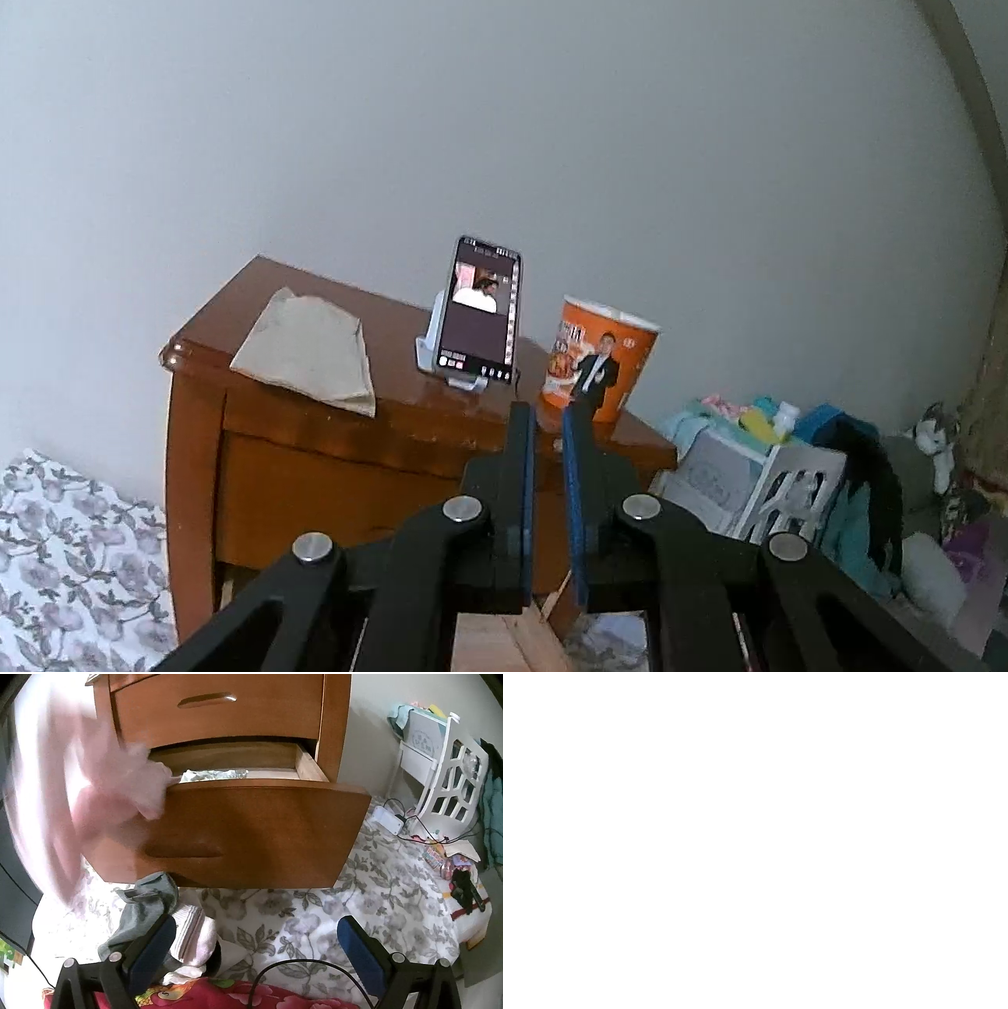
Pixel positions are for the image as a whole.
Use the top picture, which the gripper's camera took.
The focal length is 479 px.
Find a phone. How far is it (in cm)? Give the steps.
Pixel: (482, 315)
Opposite edges: (444, 304), (518, 312)
Apparent span = √((518 - 444)² + (312 - 304)²) = 74 px
Physical span ≈ 7.3 cm
Depth = focal length · physical span / apparent span = 479 · 7.3 / 74 = 47.3 cm
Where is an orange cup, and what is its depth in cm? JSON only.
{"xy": [598, 372], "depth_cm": 46.7}
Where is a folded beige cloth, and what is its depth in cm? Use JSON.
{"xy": [309, 353], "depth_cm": 33.7}
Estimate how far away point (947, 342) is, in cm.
166.4
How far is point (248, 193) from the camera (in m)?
0.60
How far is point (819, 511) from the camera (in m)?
0.91
